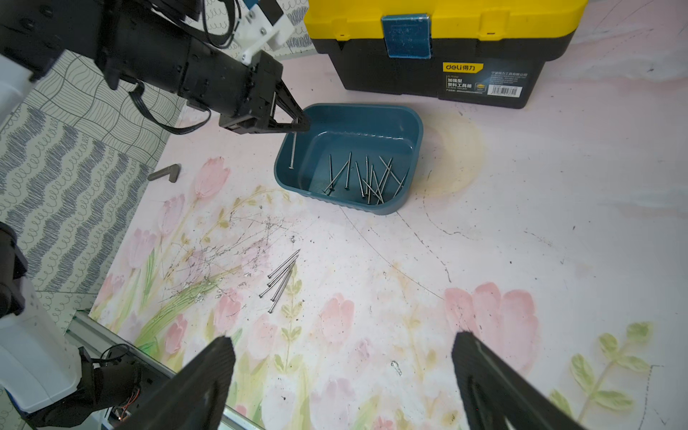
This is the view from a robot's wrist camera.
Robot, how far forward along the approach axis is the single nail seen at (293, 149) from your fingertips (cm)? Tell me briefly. Close to 39.9 cm.
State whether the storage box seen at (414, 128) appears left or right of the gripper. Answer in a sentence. The answer is right.
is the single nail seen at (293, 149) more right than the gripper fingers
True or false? False.
